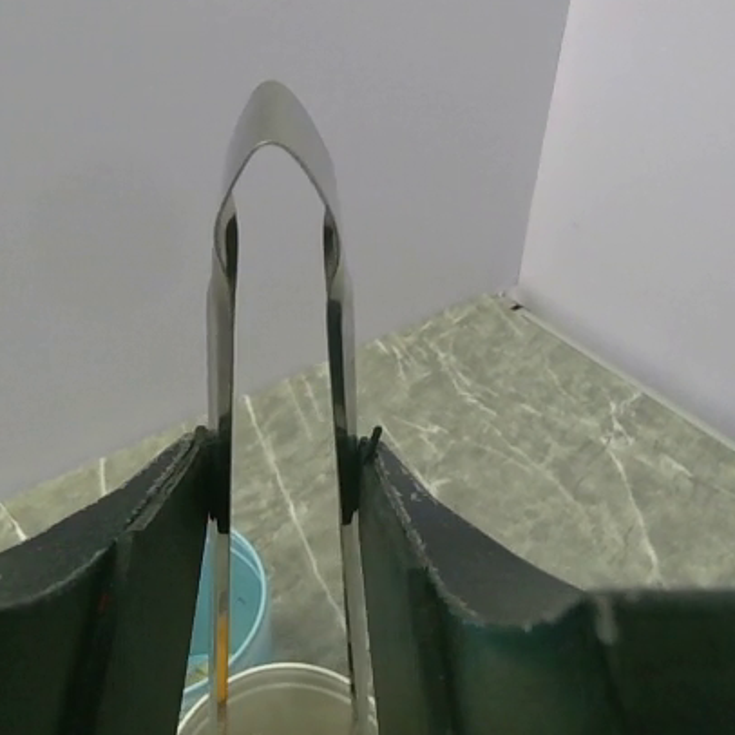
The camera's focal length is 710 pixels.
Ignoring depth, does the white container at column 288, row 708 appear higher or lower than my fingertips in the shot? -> lower
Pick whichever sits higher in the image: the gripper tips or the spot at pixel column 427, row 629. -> the gripper tips
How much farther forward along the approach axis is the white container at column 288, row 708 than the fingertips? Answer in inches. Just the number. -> 0.3
